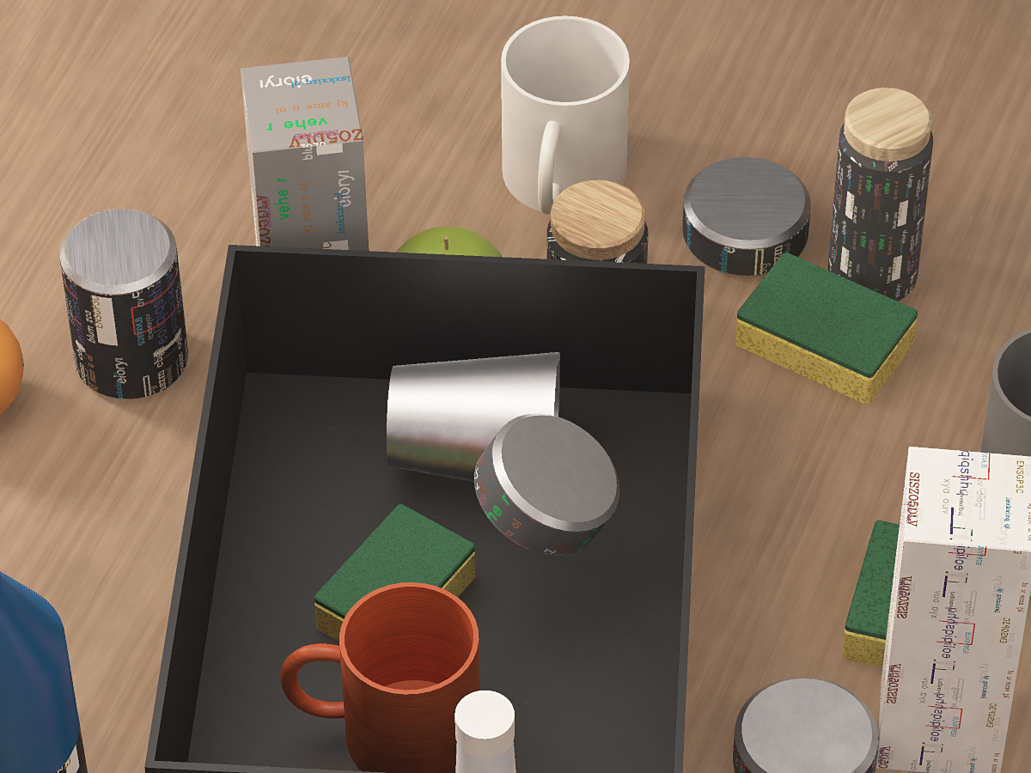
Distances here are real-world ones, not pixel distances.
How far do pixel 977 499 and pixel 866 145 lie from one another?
354 millimetres

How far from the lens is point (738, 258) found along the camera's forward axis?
242.8 centimetres

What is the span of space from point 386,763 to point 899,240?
505mm

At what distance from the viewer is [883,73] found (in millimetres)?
2571

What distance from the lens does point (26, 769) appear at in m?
1.98

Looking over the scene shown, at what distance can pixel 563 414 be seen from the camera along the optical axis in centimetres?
236.3

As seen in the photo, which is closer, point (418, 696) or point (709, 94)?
point (418, 696)

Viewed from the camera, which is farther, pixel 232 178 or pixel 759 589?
pixel 232 178

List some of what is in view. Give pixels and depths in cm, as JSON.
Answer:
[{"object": "box", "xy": [305, 155], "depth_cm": 226.9}, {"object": "jar", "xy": [881, 191], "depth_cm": 233.7}]

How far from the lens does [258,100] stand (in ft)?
7.51

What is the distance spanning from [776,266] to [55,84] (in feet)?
1.76

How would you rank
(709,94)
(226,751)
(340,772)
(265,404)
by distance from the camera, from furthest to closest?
(709,94), (265,404), (226,751), (340,772)

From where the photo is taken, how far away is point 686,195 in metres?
2.45

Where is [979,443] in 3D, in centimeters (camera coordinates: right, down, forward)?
(29.8, 3.7, 234.9)

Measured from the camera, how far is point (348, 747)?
2.19m

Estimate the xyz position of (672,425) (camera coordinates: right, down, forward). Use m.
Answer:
(0.101, 0.025, 2.357)

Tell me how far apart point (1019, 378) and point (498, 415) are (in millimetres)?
332

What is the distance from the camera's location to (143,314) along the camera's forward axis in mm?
2315
